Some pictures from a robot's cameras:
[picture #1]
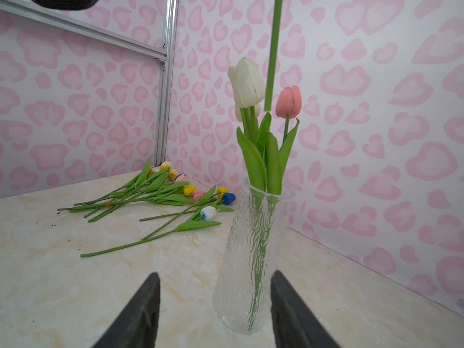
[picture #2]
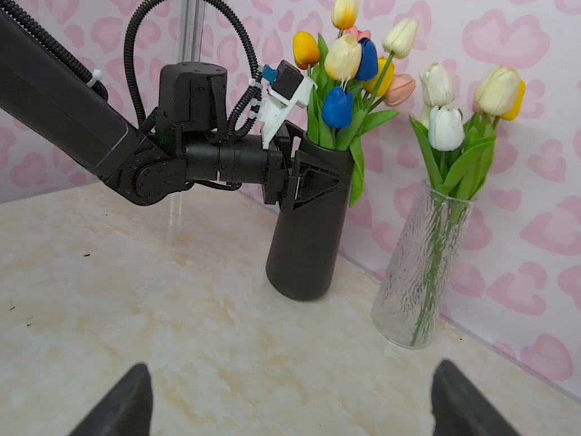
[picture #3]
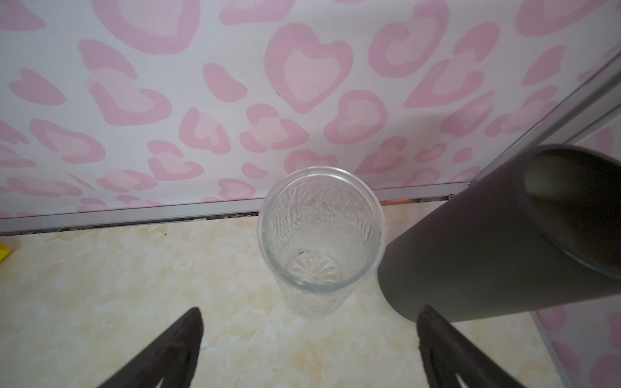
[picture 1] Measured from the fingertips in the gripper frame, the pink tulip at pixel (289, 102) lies 0.110 meters right, 0.034 meters up and 0.232 meters forward.
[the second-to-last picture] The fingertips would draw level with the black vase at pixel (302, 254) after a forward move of 0.339 meters.
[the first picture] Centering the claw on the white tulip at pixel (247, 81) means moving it 0.035 meters right and 0.067 meters up.
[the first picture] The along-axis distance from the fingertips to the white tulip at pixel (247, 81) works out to 0.156 meters.
